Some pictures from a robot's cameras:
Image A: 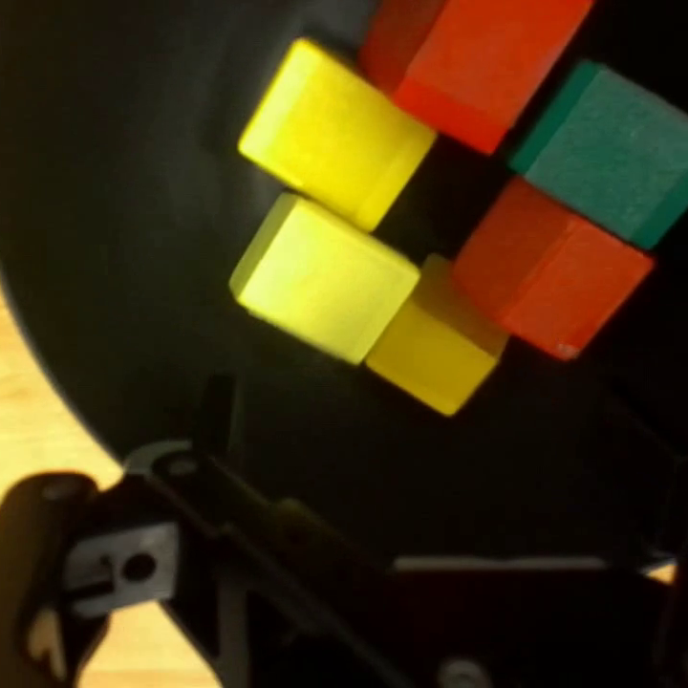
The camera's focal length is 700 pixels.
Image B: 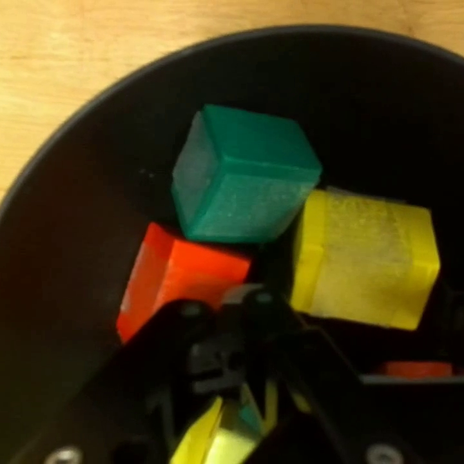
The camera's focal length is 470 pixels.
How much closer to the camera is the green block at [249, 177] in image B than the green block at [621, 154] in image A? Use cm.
2
